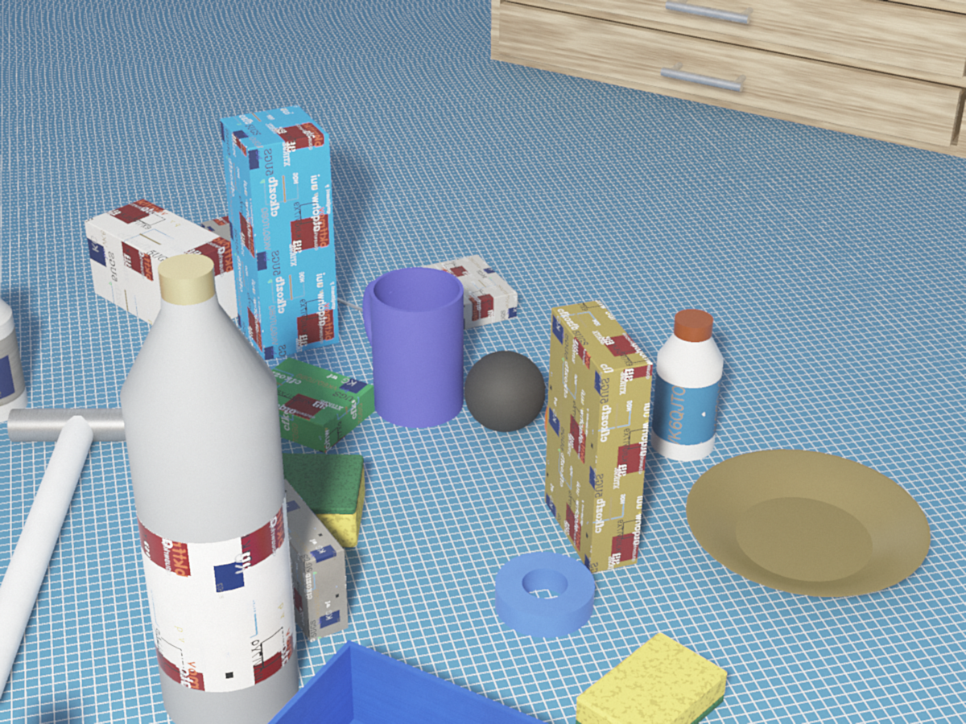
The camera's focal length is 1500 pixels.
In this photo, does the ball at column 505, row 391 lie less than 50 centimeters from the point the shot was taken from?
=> no
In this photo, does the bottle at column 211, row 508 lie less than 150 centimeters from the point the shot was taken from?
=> yes
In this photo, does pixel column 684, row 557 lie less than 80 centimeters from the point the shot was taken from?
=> no
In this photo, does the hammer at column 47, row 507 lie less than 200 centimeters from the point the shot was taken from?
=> yes
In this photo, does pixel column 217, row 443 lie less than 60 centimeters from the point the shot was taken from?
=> no
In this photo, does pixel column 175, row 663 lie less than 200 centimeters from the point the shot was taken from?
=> yes
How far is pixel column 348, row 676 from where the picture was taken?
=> 92.8 centimeters
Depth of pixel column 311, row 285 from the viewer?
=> 130.7 centimeters
